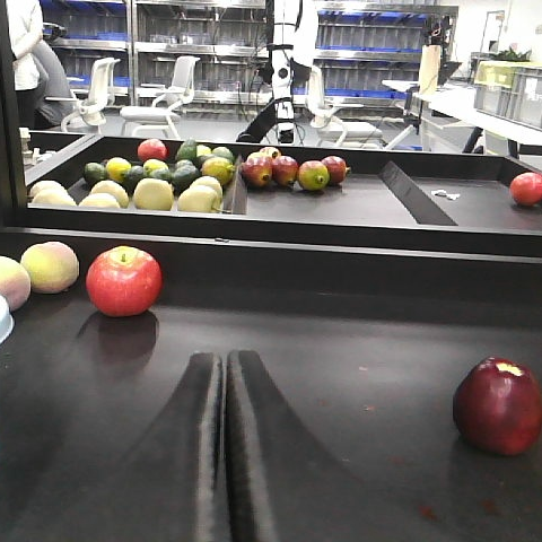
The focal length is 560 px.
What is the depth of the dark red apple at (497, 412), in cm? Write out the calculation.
True size: about 8.4 cm
Edge pixels: (485, 450), (514, 362)
Apparent size = sqrt((514 - 485)^2 + (450 - 362)^2) = 93 px
Depth = focal length * true size / apparent size = 560 * 8.4 / 93 = 50.6 cm
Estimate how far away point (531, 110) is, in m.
2.116
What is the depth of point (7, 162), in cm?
88.0
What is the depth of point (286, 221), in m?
0.934
